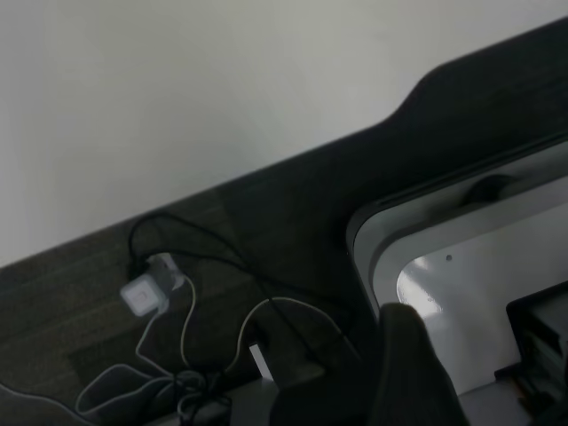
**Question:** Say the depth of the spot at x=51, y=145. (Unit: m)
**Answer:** About 0.43 metres

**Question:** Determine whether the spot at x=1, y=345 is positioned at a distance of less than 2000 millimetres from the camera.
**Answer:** Yes

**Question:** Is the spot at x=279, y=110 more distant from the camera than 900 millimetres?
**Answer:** No

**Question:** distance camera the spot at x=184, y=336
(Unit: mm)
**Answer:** About 1362 millimetres

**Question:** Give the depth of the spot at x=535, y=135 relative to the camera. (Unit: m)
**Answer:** About 1.30 metres

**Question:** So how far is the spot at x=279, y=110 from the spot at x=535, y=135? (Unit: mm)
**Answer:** About 1057 millimetres

